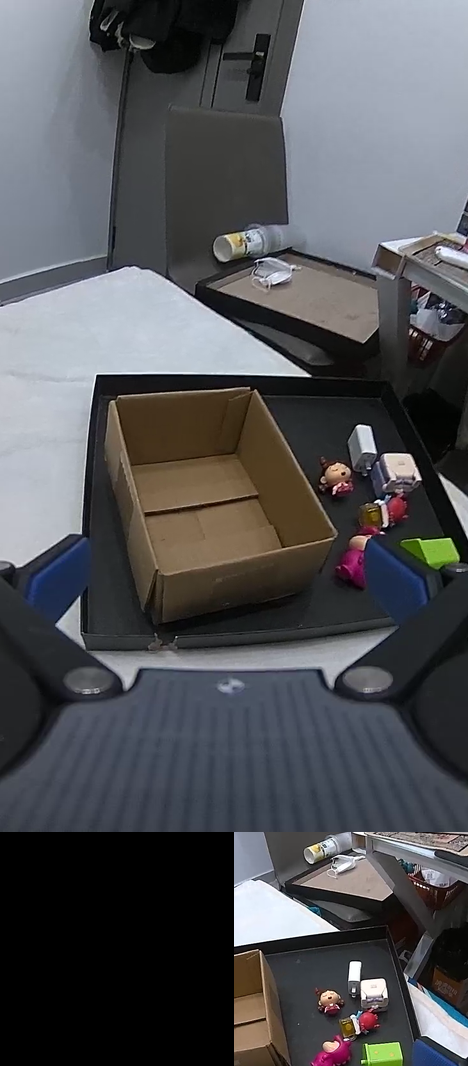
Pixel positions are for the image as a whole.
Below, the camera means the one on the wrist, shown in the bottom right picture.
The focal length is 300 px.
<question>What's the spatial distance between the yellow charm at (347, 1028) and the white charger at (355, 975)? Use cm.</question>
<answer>It comes to 9.4 cm.</answer>
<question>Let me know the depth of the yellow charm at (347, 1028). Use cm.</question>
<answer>Depth: 43.8 cm.</answer>
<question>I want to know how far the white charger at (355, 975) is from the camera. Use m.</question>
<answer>The camera is 0.491 m from the white charger at (355, 975).</answer>
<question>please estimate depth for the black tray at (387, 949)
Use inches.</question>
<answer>I'd say 22.5 in.</answer>
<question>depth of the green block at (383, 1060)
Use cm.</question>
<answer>I'd estimate 36.1 cm.</answer>
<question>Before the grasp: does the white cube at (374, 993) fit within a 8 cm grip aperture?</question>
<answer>Yes.</answer>
